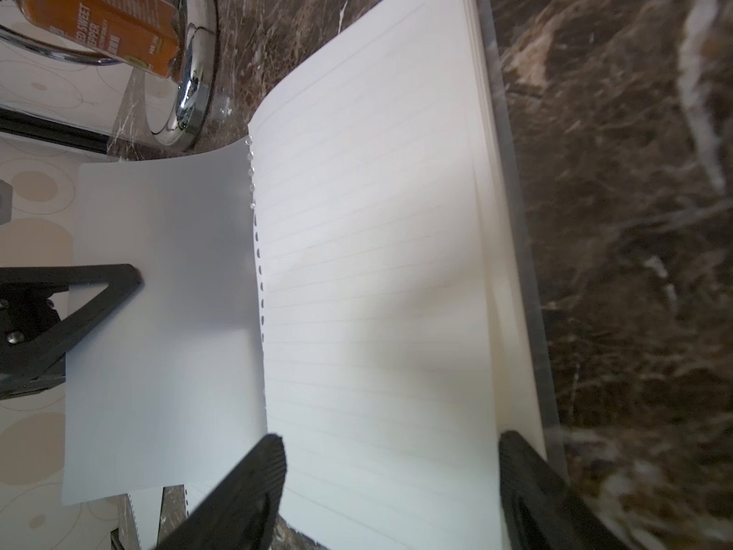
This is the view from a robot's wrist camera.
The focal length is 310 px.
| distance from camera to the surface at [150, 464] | 21.1 cm |
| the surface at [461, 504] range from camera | 10.9 cm |
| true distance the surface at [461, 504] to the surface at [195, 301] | 20.2 cm |
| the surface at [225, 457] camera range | 21.5 cm |
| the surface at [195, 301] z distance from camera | 22.6 cm |
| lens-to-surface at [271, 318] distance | 19.3 cm |
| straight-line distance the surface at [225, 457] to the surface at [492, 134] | 23.8 cm |
